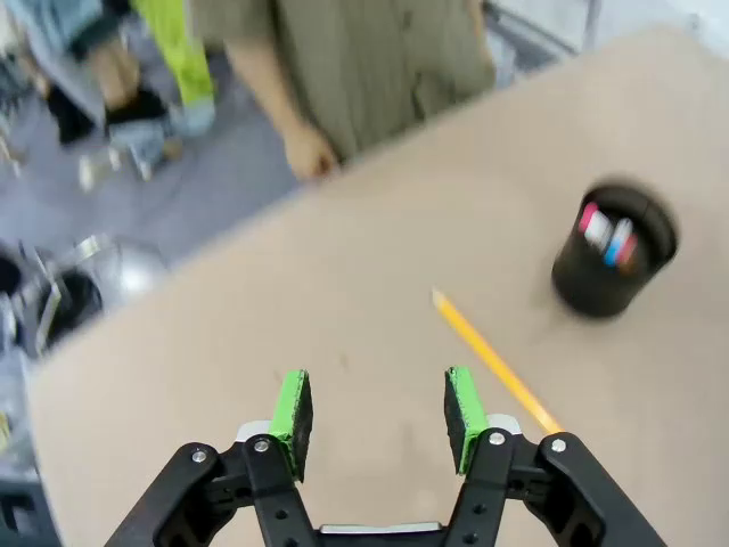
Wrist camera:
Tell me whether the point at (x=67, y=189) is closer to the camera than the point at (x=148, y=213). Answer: No.
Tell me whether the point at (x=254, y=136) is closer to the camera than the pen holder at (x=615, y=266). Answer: No.
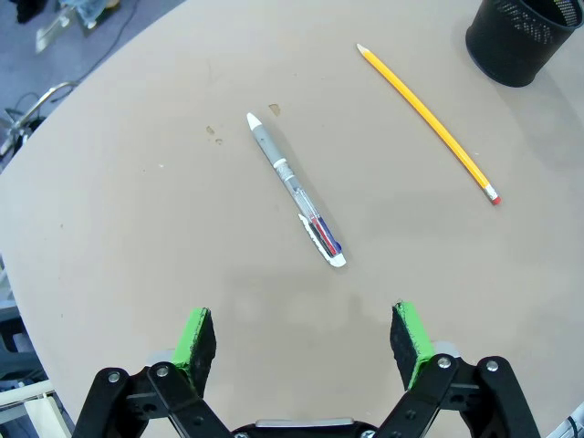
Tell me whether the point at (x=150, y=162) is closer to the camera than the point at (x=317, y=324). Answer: No.
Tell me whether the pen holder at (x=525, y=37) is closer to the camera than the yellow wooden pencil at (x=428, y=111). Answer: Yes.
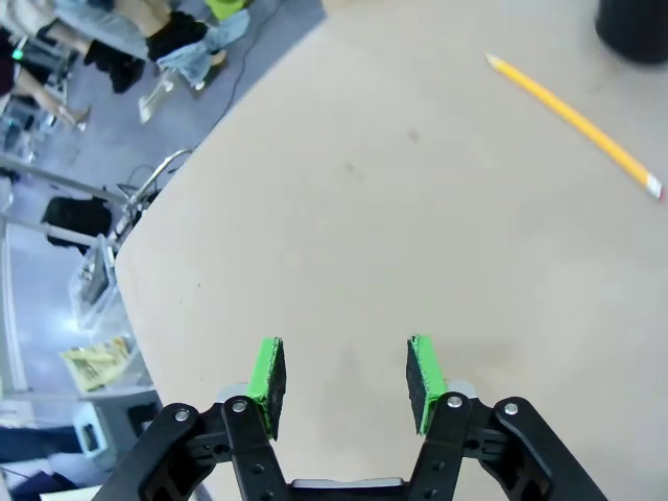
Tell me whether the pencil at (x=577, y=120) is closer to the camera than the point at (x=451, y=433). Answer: No.
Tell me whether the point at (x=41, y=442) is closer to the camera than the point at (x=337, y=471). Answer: No.
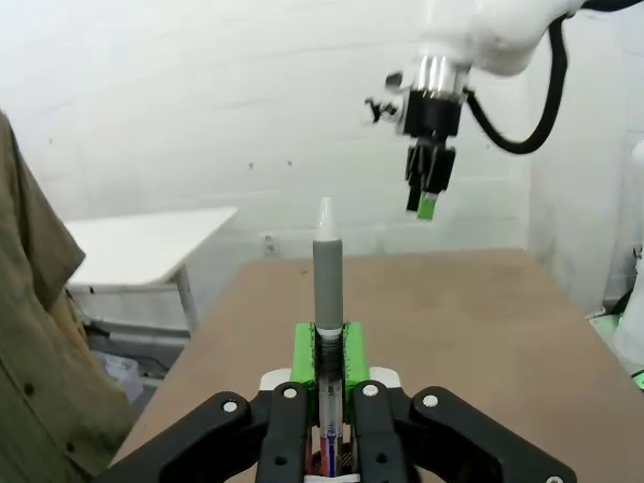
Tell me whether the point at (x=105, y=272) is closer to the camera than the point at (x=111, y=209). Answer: Yes.
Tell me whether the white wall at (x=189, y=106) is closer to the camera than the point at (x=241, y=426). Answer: No.
